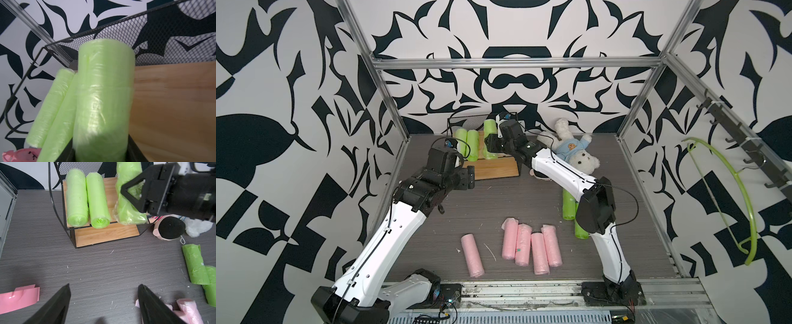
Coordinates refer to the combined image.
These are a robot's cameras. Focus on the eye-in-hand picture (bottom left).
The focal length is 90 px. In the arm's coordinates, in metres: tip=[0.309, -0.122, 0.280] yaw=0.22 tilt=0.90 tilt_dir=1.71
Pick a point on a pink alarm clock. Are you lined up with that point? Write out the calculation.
Pink alarm clock: pixel (5, 302)
Going straight down, the gripper lands at: (95, 286)
Offset right in the image ≈ -0.208 m
Offset up in the image ≈ -0.028 m
Image right, in the arm's axes = (cos(yaw), sin(yaw)) = (cos(0.22), sin(0.22)) = (0.976, 0.218)
Image up, in the arm's axes = (-sin(yaw), cos(yaw)) = (-0.218, 0.976)
Move = offset right × image right + offset up × image up = -0.208 × (0.976, 0.218) + (-0.028) × (-0.218, 0.976) = (-0.197, -0.073) m
Target = tip + move = (0.309, -0.122) + (-0.197, -0.073) = (0.112, -0.195) m
Distance to move = √((-0.197)² + (-0.073)²) = 0.210 m
Lined up (within 0.02 m)? 0.210 ≥ 0.02, so no
